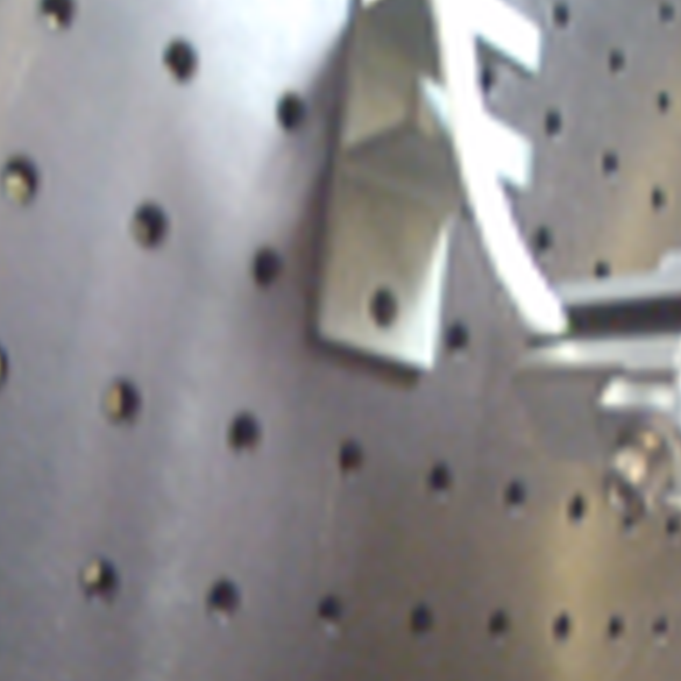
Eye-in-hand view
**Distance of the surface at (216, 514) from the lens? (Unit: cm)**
14.0

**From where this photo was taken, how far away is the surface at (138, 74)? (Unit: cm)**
13.2

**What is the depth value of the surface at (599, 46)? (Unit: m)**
0.201

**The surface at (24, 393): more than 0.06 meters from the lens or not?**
Yes

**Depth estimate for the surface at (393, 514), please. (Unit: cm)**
16.2

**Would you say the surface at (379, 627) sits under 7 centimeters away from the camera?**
No

